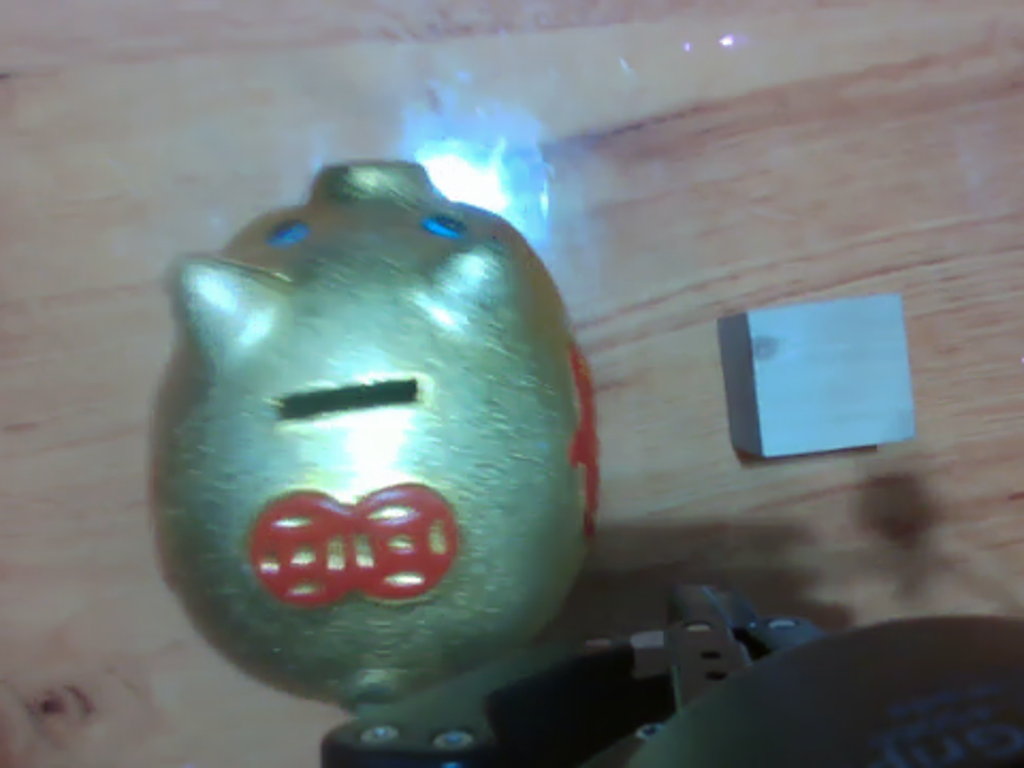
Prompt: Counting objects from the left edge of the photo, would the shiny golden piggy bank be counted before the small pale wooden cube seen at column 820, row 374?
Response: Yes

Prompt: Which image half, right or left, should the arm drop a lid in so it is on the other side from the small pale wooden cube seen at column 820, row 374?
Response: Left

